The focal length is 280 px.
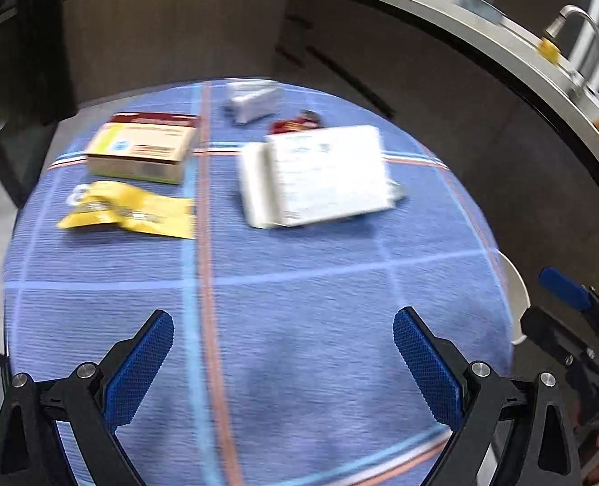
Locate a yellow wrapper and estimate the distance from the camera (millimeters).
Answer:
(129, 209), 186 millimeters

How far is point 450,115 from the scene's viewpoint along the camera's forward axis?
64.2 cm

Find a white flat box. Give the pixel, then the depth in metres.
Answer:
(315, 175), 0.221 metres

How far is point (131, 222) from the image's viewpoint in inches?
7.40

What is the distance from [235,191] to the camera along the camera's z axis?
25.0 centimetres

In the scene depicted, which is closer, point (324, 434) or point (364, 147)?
point (324, 434)

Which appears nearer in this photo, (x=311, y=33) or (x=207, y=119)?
(x=207, y=119)

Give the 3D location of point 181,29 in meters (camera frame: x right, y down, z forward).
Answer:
(-0.614, -1.137, 1.044)

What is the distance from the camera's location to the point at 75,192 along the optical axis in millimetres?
203

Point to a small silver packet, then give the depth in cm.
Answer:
(251, 99), 29.0 cm

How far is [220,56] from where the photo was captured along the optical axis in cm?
129.9

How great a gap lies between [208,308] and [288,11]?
1659mm

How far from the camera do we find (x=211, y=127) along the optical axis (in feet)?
0.976

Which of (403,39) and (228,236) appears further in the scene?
(403,39)

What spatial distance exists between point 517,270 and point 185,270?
0.762 metres

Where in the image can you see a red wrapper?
[297, 124]

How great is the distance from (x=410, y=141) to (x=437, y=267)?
0.231m

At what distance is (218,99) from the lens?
337 mm

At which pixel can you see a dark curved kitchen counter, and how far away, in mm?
(382, 47), 757 mm

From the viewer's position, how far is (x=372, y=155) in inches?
9.05

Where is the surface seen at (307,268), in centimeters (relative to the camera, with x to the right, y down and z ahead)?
(0.6, 2.1, 22.1)

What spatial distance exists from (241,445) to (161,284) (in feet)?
0.413

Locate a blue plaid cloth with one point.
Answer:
(292,295)
